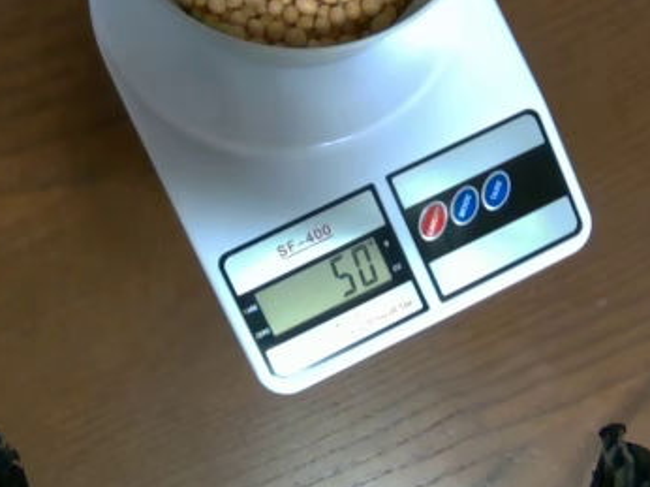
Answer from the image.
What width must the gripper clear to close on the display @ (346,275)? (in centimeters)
Close to 1.8cm.
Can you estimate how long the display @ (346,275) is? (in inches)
Around 2.0in, longest side.
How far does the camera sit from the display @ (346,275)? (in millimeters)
The display @ (346,275) sits about 240mm away.
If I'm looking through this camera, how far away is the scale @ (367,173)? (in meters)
Depth: 0.239m.
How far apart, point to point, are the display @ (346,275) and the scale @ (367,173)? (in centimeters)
They're about 4.0cm apart.
